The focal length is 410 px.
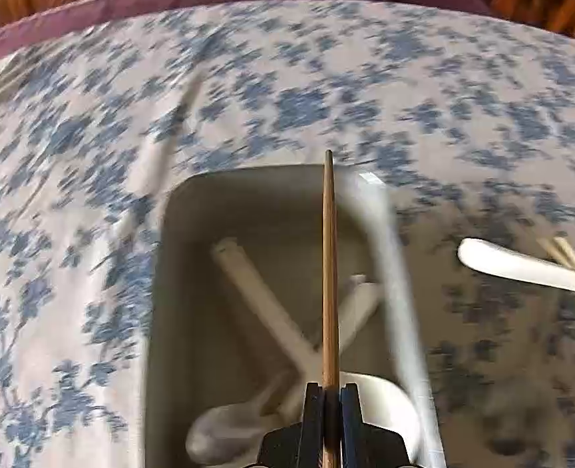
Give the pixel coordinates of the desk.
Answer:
(0,307)

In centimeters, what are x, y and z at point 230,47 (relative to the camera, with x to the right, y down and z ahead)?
(-7.0, -21.9, 44.1)

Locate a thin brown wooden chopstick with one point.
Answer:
(329,267)

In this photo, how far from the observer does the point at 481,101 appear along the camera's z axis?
1.231ft

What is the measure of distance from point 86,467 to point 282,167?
20.7 cm

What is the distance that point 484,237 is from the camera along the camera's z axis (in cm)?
27.0

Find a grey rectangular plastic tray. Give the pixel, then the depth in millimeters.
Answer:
[173,267], 220 millimeters

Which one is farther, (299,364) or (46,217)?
(46,217)

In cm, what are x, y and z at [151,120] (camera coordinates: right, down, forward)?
(-12.8, -10.8, 36.0)

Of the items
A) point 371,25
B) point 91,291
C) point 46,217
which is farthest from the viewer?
point 371,25

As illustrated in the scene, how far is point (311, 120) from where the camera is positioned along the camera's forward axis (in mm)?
348

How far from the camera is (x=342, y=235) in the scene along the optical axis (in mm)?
264

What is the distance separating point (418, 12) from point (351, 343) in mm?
509

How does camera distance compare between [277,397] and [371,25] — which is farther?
[371,25]

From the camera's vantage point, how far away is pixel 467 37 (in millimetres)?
475

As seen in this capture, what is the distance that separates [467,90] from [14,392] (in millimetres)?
478

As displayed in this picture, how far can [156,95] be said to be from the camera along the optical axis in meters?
0.386

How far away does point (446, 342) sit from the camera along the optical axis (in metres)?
0.223

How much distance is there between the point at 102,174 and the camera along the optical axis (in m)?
0.321

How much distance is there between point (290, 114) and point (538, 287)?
0.809 ft
